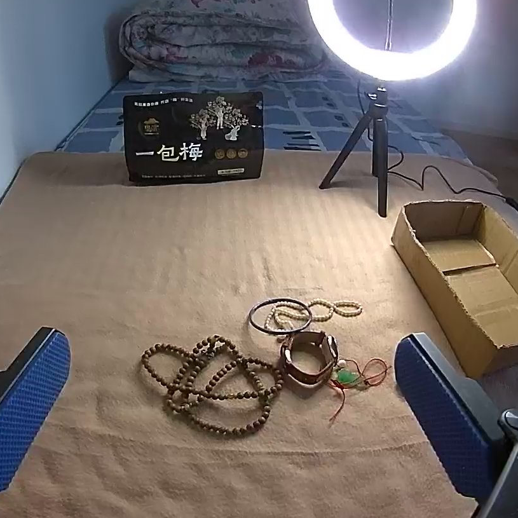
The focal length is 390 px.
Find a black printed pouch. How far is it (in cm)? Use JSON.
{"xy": [194, 136], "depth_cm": 63.6}
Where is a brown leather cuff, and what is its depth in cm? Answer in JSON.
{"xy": [309, 358], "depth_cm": 37.9}
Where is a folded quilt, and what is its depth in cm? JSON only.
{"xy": [220, 33], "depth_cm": 117.7}
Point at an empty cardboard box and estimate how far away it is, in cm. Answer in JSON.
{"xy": [485, 288], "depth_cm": 44.5}
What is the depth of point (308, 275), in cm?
48.3
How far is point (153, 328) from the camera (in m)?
0.409
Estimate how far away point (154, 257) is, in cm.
50.7
